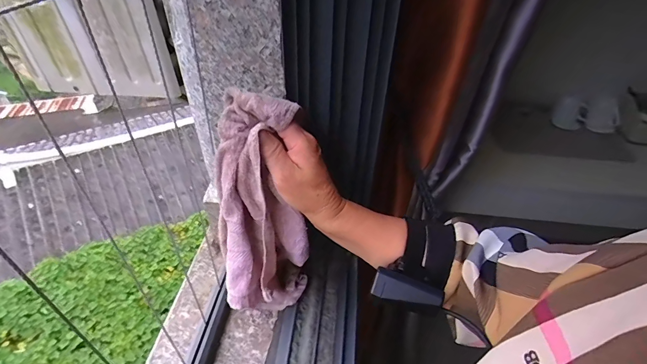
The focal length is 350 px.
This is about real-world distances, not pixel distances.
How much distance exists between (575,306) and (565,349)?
0.03 metres

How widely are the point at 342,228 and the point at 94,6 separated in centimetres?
51.7

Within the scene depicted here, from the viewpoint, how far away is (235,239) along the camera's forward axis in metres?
0.38

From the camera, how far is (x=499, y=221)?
102.3 centimetres

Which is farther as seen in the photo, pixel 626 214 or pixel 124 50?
pixel 626 214

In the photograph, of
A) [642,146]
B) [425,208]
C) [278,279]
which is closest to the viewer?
[278,279]

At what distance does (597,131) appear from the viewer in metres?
1.16

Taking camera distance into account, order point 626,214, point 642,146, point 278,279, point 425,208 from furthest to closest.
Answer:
point 642,146
point 626,214
point 425,208
point 278,279

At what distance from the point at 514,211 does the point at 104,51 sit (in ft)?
3.48

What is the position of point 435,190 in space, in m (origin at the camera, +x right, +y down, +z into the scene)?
(0.239, 0.019, 0.736)

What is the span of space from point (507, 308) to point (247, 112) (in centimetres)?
29.0

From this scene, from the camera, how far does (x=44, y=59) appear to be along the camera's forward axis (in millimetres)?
606

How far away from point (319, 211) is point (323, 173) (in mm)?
39

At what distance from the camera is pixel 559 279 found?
0.24 m

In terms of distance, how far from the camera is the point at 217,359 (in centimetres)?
48.6

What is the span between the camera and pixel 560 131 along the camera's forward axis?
3.906 ft

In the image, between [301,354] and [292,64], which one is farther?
[301,354]

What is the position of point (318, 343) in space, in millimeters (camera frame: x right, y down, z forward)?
(-7, 217, 466)

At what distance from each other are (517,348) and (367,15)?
30.3cm

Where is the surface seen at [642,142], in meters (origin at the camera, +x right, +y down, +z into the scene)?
(1.015, -0.125, 1.104)

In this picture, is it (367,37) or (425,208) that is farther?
(425,208)

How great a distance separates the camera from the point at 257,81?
1.341ft

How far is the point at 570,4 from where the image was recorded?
59.7cm
